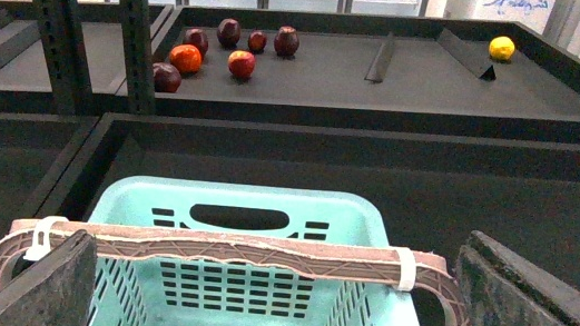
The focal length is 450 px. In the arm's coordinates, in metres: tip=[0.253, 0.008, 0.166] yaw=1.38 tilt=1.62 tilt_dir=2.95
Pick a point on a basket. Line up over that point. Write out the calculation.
Basket: pixel (246, 194)
Spot straight below the gripper: below the picture
Gap right in the picture ≈ 0.012 m
Gap up in the picture ≈ 0.319 m
Picture right, in the arm's axes = (cos(yaw), sin(yaw)) = (cos(1.38), sin(1.38)) = (0.190, 0.982)
Picture up, in the arm's axes = (-sin(yaw), cos(yaw)) = (-0.982, 0.190)
Move = gap right × picture right + gap up × picture up = 0.012 × (0.190, 0.982) + 0.319 × (-0.982, 0.190) = (-0.311, 0.072) m
New position = tip + move = (0.253, 0.008) + (-0.311, 0.072) = (-0.058, 0.080) m
Distance to move = √((-0.311)² + 0.072²) = 0.319 m
Lined up before moving (within 0.02 m)? 0.319 ≥ 0.02, so no
